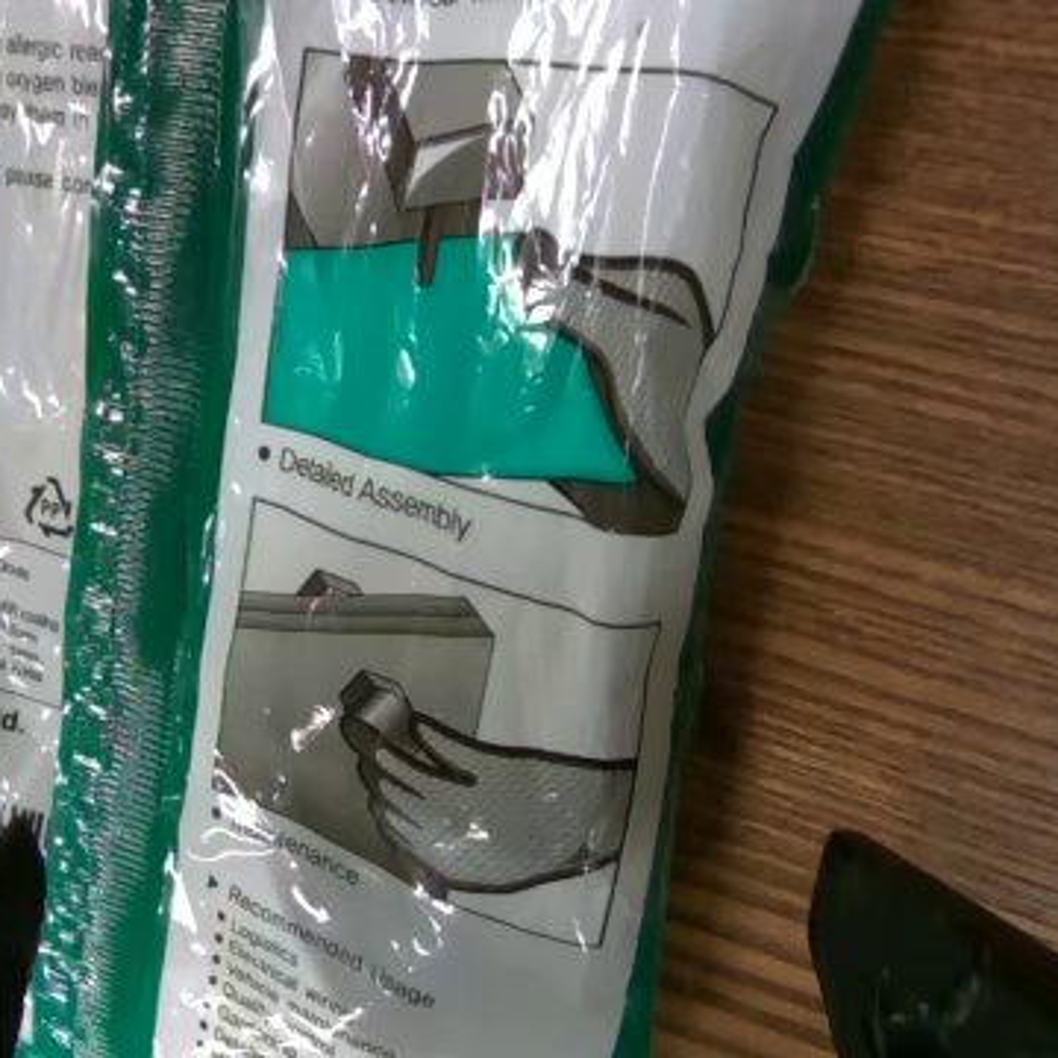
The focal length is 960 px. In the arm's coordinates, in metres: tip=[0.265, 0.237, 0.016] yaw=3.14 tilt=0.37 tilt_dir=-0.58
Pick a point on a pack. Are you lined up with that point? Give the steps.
Pack: at (280, 292)
Where the gripper would land: (452, 827)
Gap right in the picture ≈ -0.021 m
Gap up in the picture ≈ 0.056 m
Picture right, in the arm's axes = (cos(yaw), sin(yaw)) = (cos(3.14), sin(3.14)) = (-1.000, 0.002)
Picture up, in the arm's axes = (-sin(yaw), cos(yaw)) = (-0.002, -1.000)
Move = gap right * picture right + gap up * picture up = -0.021 * (-1.000, 0.002) + 0.056 * (-0.002, -1.000) = (0.021, -0.056) m
New position = tip + move = (0.265, 0.237) + (0.021, -0.056) = (0.286, 0.181) m
Distance to move = sqrt(0.021^2 + (-0.056)^2) = 0.060 m
Lined up (within 0.02 m)? 0.060 >= 0.02, so no
